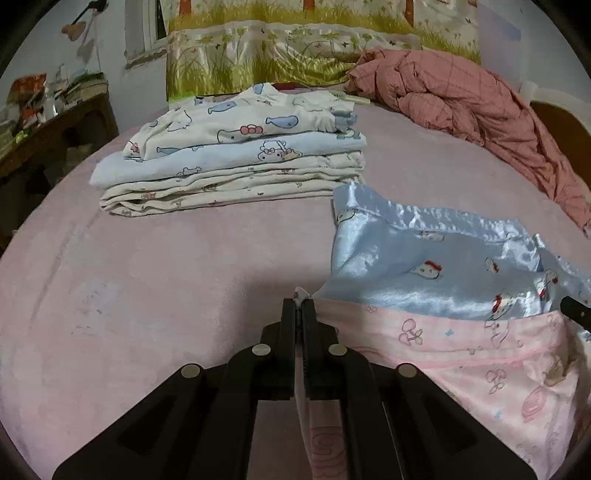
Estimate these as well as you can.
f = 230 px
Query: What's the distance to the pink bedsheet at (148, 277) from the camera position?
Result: The pink bedsheet at (148, 277) sits about 0.162m away.
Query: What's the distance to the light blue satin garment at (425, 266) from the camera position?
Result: The light blue satin garment at (425, 266) sits about 0.160m away.
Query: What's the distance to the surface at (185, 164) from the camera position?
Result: The surface at (185, 164) sits about 0.208m away.
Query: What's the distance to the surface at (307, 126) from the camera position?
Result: The surface at (307, 126) sits about 0.215m away.
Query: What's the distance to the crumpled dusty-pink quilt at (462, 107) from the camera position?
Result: The crumpled dusty-pink quilt at (462, 107) sits about 0.467m away.
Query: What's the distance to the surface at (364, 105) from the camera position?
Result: The surface at (364, 105) sits about 0.608m away.
